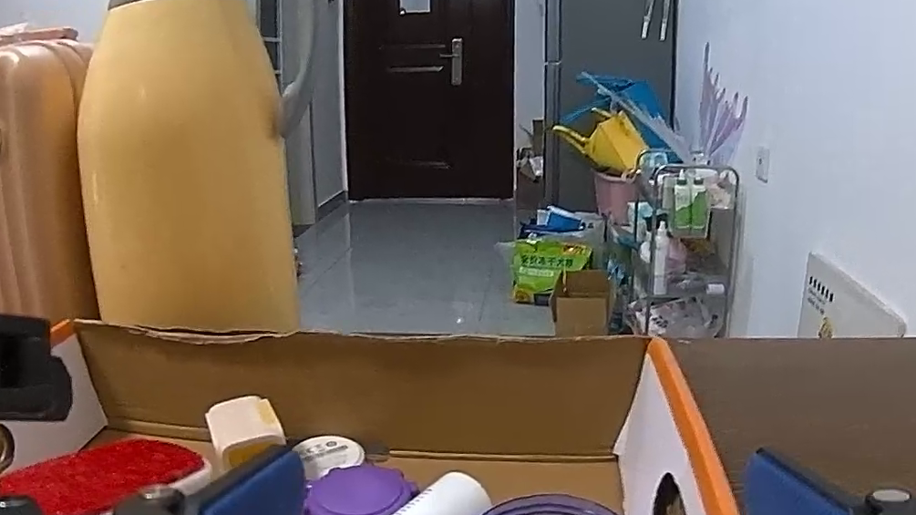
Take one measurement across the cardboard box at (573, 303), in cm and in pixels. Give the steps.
True size: about 18.5 cm
Edge pixels: (550, 303), (611, 303)
Size in the image = 611 - 550 = 61 px
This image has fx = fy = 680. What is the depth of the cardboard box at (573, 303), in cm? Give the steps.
Depth = focal length * true size / size in the image = 680 * 18.5 / 61 = 206.2 cm
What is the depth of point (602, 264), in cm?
260.1
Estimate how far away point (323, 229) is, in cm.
400.9
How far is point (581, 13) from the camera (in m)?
2.720
